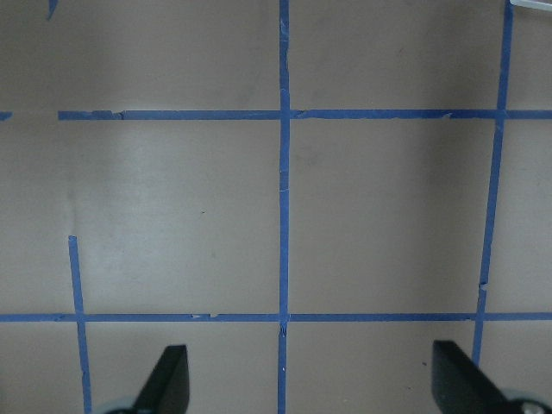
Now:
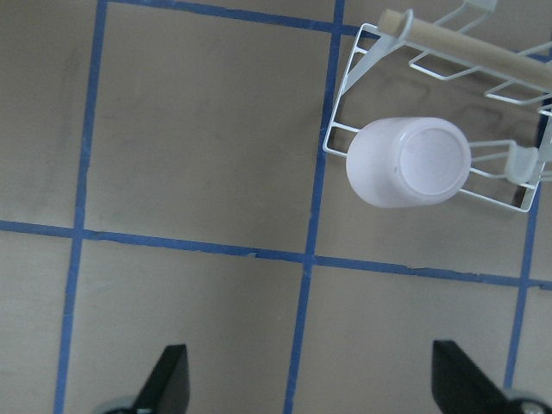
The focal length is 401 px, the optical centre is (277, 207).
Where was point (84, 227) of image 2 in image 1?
[290, 107]
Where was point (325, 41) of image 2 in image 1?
out of view
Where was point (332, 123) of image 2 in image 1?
out of view
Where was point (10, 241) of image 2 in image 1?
[226, 129]
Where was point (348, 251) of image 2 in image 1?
[538, 102]
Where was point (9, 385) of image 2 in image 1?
[238, 259]
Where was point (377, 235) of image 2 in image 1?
out of view
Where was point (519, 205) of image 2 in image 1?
out of view
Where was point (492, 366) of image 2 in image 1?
out of view
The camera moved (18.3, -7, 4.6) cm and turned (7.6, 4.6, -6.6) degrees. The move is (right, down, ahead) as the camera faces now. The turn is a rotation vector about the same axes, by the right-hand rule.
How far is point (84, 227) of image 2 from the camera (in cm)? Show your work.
Match in image 1: (290, 107)
Lens distortion: small
Corrected for the turn = (290, 107) rotated by (-7.6, -4.6, 6.6) degrees = (266, 162)
Disparity in x = 266 - 84 = 182 px
Pixels from centre = 266 - 277 = -11 px
Depth = (focal length · move right - pixels from centre · move ahead) / disparity = (401 · 18.3 - (-11) · 4.6) / 182 = (7338.3 - (-50.6)) / 182 = 7388.9 / 182 = 40.6 cm
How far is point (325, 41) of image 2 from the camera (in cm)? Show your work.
Match in image 1: out of view, so can't triangulate
Depth by eye ≈ 40.8 cm
